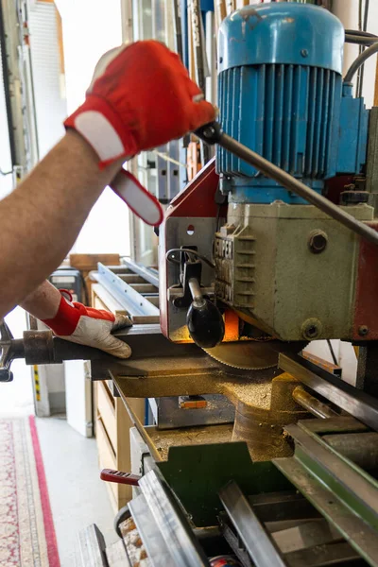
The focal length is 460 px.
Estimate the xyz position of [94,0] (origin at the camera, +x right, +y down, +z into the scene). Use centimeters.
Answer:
(-70, -209, 339)

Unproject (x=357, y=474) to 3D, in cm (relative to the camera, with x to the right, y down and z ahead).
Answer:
(22, 25, 59)

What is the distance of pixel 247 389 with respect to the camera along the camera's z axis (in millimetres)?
1072

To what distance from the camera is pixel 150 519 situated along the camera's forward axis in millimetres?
677

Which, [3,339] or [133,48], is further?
[3,339]

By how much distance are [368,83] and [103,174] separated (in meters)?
1.13

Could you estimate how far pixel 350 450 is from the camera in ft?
2.20

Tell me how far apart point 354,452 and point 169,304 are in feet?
1.48

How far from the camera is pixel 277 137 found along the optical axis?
743mm

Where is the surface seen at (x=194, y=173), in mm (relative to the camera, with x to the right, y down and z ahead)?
(26, -543, 2270)

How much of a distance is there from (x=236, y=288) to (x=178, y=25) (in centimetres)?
200

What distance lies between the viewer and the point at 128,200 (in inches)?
24.6

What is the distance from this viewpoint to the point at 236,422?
1027 millimetres

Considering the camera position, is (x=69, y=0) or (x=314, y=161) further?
(x=69, y=0)

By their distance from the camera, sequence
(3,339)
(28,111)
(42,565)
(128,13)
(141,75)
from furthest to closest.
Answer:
1. (28,111)
2. (128,13)
3. (42,565)
4. (3,339)
5. (141,75)

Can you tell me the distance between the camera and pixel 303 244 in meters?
0.72

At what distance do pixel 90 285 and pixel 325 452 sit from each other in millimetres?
2681

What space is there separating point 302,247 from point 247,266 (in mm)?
94

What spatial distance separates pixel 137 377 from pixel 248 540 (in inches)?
22.2

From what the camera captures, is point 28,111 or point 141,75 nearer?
point 141,75

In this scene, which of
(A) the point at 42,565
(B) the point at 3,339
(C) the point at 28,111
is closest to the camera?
(B) the point at 3,339

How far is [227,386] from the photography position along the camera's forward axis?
3.60ft

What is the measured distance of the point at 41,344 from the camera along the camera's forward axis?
3.60 feet
